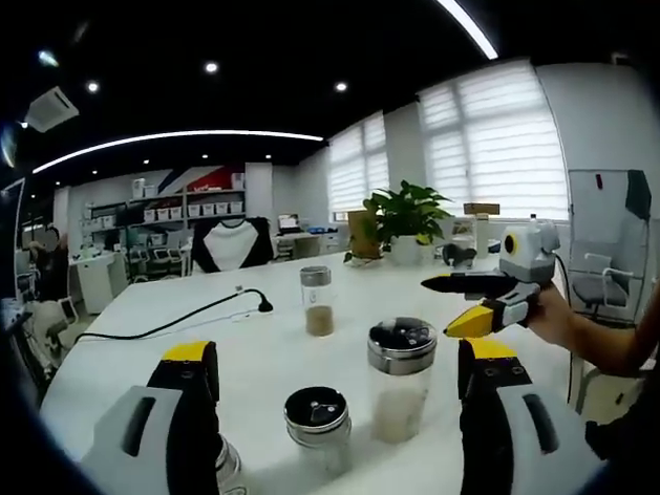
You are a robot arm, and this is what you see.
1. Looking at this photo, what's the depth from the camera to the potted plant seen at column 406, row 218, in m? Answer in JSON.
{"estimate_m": 0.878}
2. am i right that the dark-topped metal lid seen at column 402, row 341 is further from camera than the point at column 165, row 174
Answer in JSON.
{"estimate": false}
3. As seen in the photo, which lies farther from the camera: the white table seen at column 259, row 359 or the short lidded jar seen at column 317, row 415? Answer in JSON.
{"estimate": "white table"}
